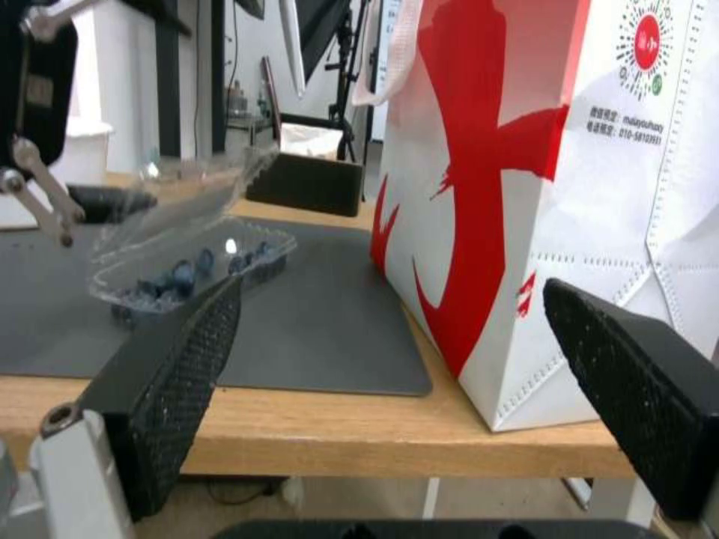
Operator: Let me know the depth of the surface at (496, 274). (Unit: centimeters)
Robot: 22
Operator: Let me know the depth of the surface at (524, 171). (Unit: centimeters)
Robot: 20
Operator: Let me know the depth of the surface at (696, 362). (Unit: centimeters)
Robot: 8
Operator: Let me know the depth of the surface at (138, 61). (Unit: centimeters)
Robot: 88
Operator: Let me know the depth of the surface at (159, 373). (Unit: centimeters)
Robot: 8
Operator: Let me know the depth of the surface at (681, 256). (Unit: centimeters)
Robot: 23
